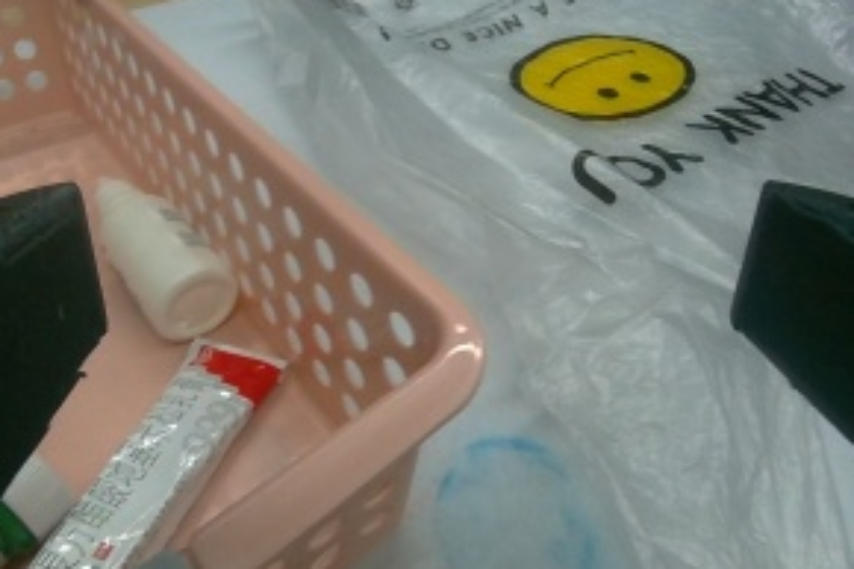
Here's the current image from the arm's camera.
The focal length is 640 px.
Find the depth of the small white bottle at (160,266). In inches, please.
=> About 8.2 inches
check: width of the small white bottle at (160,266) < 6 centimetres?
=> Yes
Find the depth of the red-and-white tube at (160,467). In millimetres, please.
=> About 173 millimetres
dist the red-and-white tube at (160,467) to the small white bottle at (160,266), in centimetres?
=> About 6.5 centimetres
